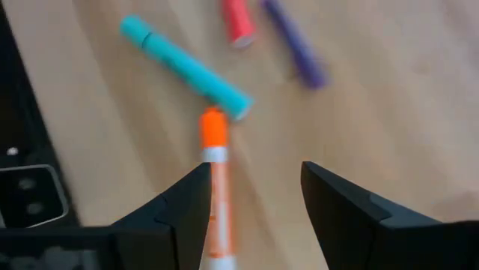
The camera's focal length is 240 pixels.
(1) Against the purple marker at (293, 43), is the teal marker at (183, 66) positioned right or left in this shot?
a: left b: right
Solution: a
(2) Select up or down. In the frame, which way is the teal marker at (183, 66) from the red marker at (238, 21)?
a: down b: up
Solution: a
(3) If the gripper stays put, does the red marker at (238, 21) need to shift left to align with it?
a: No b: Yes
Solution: a
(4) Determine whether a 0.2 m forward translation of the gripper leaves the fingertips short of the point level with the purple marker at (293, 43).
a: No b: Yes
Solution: a
